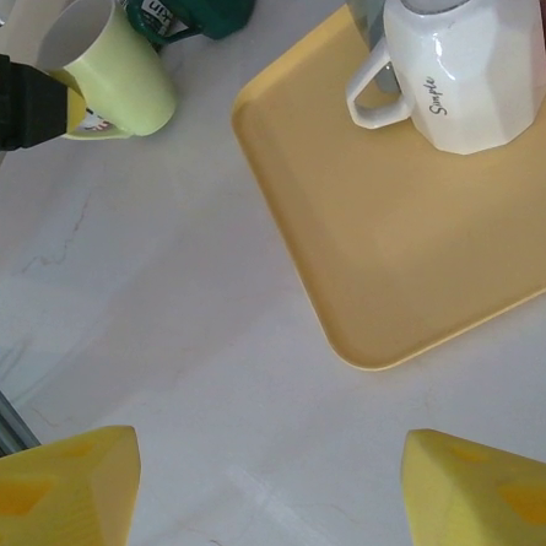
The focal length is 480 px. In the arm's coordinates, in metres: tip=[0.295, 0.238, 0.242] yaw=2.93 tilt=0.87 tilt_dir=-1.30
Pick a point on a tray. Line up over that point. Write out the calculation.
Tray: pixel (426, 253)
Spot straight below the gripper: (452, 427)
Offset right in the picture: about -0.006 m
Offset up in the picture: about 0.109 m
Picture right, in the arm's axes = (cos(yaw), sin(yaw)) = (cos(2.93), sin(2.93)) = (-0.978, 0.210)
Picture up, in the arm's axes = (-sin(yaw), cos(yaw)) = (-0.210, -0.978)
Move = offset right * picture right + offset up * picture up = -0.006 * (-0.978, 0.210) + 0.109 * (-0.210, -0.978) = (-0.017, -0.108) m
Goal = tip + move = (0.295, 0.238) + (-0.017, -0.108) = (0.278, 0.130) m
Distance to move = sqrt((-0.017)^2 + (-0.108)^2) = 0.109 m
Lined up before the move (within 0.02 m)? 0.109 >= 0.02, so no
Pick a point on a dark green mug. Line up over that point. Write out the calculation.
Dark green mug: pixel (193, 7)
Spot straight below the gripper: (452, 427)
Offset right in the picture: about -0.168 m
Offset up in the picture: about 0.340 m
Picture right, in the arm's axes = (cos(yaw), sin(yaw)) = (cos(2.93), sin(2.93)) = (-0.978, 0.210)
Picture up, in the arm's axes = (-sin(yaw), cos(yaw)) = (-0.210, -0.978)
Move = offset right * picture right + offset up * picture up = -0.168 * (-0.978, 0.210) + 0.340 * (-0.210, -0.978) = (0.093, -0.368) m
Goal = tip + move = (0.295, 0.238) + (0.093, -0.368) = (0.388, -0.130) m
Distance to move = sqrt(0.093^2 + (-0.368)^2) = 0.380 m
Lined up before the move (within 0.02 m)? 0.380 >= 0.02, so no
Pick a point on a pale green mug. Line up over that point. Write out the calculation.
Pale green mug: pixel (119, 75)
Spot straight below the gripper: (452, 427)
Offset right in the picture: about -0.218 m
Offset up in the picture: about 0.272 m
Picture right, in the arm's axes = (cos(yaw), sin(yaw)) = (cos(2.93), sin(2.93)) = (-0.978, 0.210)
Picture up, in the arm's axes = (-sin(yaw), cos(yaw)) = (-0.210, -0.978)
Move = offset right * picture right + offset up * picture up = -0.218 * (-0.978, 0.210) + 0.272 * (-0.210, -0.978) = (0.156, -0.312) m
Goal = tip + move = (0.295, 0.238) + (0.156, -0.312) = (0.451, -0.074) m
Distance to move = sqrt(0.156^2 + (-0.312)^2) = 0.349 m
Lined up before the move (within 0.02 m)? 0.349 >= 0.02, so no
